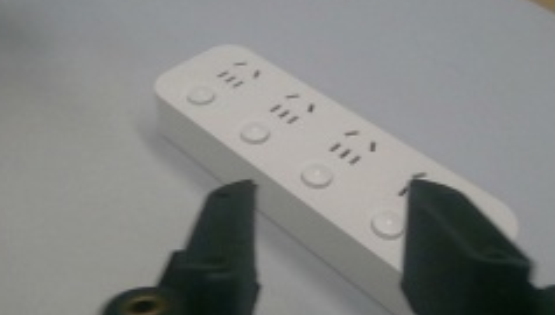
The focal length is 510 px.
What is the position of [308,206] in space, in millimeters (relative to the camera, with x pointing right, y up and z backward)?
(14, -23, -232)

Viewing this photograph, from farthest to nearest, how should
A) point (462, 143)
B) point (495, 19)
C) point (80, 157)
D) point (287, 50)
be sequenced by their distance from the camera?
point (495, 19) → point (287, 50) → point (462, 143) → point (80, 157)

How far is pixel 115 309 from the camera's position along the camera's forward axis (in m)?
0.07

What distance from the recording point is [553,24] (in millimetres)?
419

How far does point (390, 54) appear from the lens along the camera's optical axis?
377mm

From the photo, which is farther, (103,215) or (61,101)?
(61,101)

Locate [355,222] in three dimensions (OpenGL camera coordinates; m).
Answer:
(0.035, -0.029, -0.225)

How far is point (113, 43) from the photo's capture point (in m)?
0.37

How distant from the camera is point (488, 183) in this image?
0.29 m

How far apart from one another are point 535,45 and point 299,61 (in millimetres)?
186

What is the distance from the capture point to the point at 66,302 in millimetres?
224

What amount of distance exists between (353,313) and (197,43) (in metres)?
0.23

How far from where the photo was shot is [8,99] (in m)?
0.32

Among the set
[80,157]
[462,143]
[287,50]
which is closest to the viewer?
[80,157]

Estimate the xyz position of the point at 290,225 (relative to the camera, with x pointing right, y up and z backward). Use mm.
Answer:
(6, -34, -250)

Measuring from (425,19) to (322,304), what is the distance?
27.5cm

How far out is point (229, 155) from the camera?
25.9 cm

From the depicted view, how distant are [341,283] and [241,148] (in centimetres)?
8.3

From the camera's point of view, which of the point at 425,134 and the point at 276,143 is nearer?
the point at 276,143

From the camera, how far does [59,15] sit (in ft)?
1.29

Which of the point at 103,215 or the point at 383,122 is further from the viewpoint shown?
the point at 383,122

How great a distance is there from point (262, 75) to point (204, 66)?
0.115 ft

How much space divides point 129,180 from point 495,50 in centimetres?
28.6
